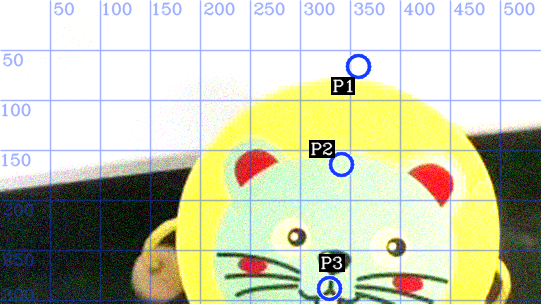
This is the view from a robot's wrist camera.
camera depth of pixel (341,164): 10.4 cm.
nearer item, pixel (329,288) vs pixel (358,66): Pixel (329,288).
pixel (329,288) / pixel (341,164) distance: 1.9 cm.
